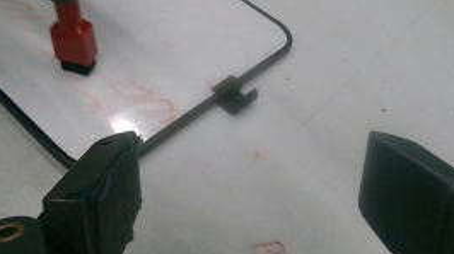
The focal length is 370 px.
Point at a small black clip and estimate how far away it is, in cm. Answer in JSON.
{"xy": [232, 99], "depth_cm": 19.1}
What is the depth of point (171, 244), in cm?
14.4
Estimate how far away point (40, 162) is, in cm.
15.1
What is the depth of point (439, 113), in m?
0.229
